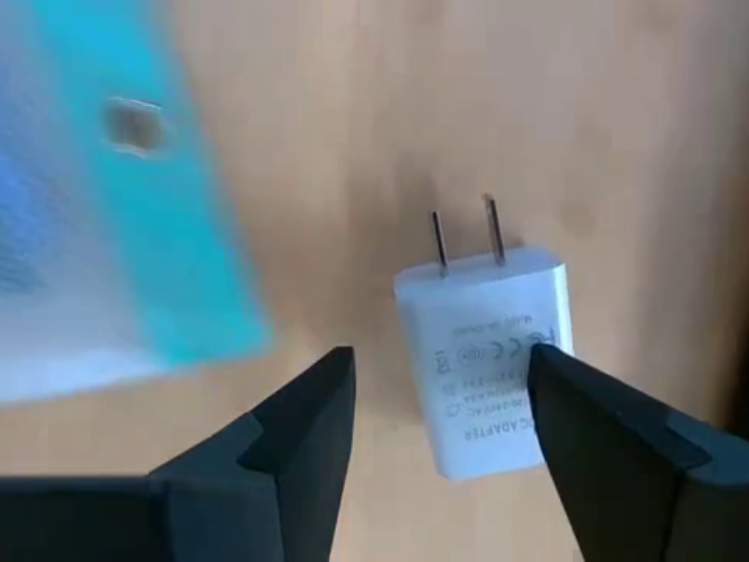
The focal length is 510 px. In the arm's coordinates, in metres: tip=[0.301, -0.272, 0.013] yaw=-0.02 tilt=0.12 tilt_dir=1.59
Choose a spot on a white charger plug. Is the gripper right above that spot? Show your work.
White charger plug: at (489, 367)
Spot straight below the gripper: (446, 369)
Error right in the image ≈ 0.008 m
Error up in the image ≈ 0.001 m
Image right, in the arm's axes = (cos(yaw), sin(yaw)) = (cos(-0.02), sin(-0.02)) = (1.000, -0.020)
Image up, in the arm's axes = (-sin(yaw), cos(yaw)) = (0.020, 1.000)
Move = error right * image right + error up * image up = 0.008 * (1.000, -0.020) + 0.001 * (0.020, 1.000) = (0.008, 0.001) m
Target = tip + move = (0.301, -0.272) + (0.008, 0.001) = (0.309, -0.271) m
Distance to move = sqrt(0.008^2 + 0.001^2) = 0.008 m
Lined up (within 0.02 m)? 0.008 < 0.02, so yes
